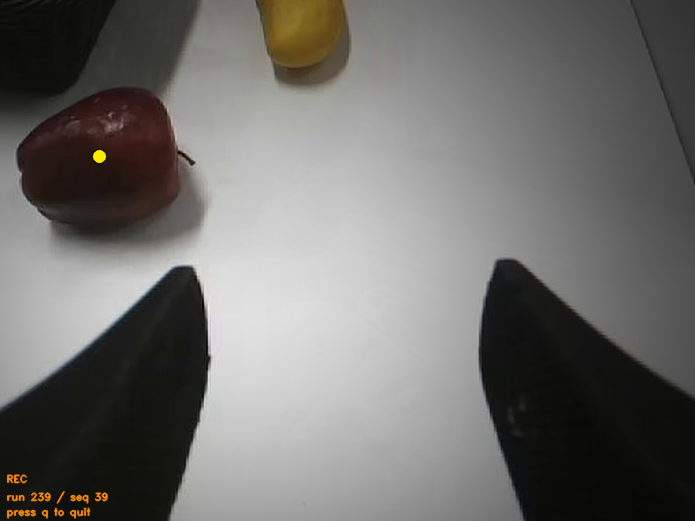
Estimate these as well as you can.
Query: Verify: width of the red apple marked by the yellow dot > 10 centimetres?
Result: no
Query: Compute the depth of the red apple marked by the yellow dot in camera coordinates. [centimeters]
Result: Along the camera's viewing axis, the red apple marked by the yellow dot is 33.8 centimetres out.
